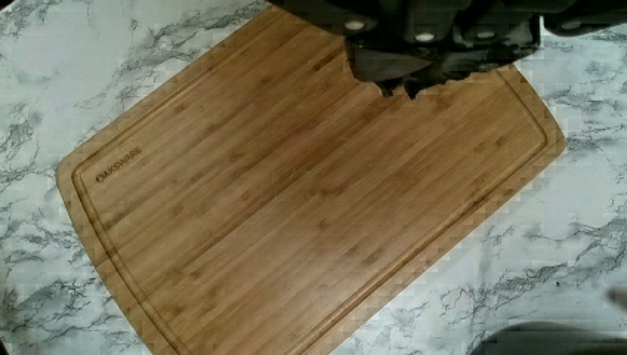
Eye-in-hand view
The estimated distance from the bamboo cutting board at pixel <296, 200> to the surface at <469, 176> is 160 mm.
Relative to the camera, the bamboo cutting board at pixel <296, 200> sits at a depth of 420 mm.
The surface at <469, 176> appears at a camera distance of 417 mm.
The distance from the camera to the surface at <249, 332> is 401 mm.
The scene depth at the surface at <465, 170> is 419 mm.
